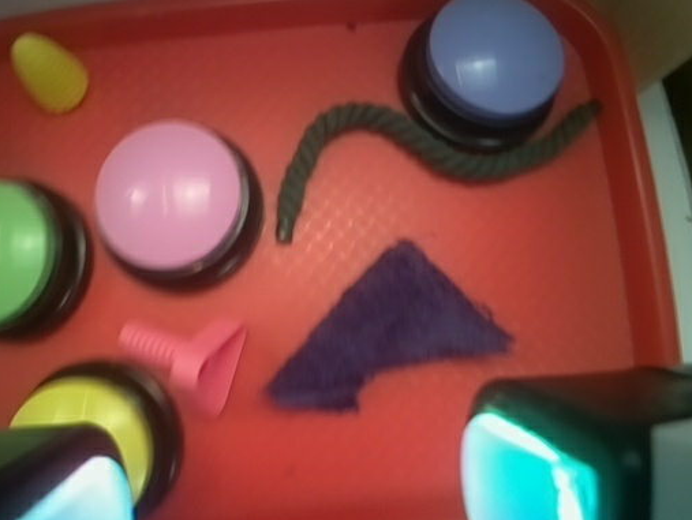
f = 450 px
For this image, is the pink plastic bolt seen at (190, 358) less than 10 cm away from the camera?
[A] Yes
[B] No
B
Let me know the depth of the round lavender-purple domed button seen at (494, 51).
[A] 39 cm
[B] 23 cm
[C] 104 cm
[D] 63 cm
B
Tell me which of pixel (175, 143) and pixel (528, 350) sits nearer to the lens.
[A] pixel (528, 350)
[B] pixel (175, 143)
B
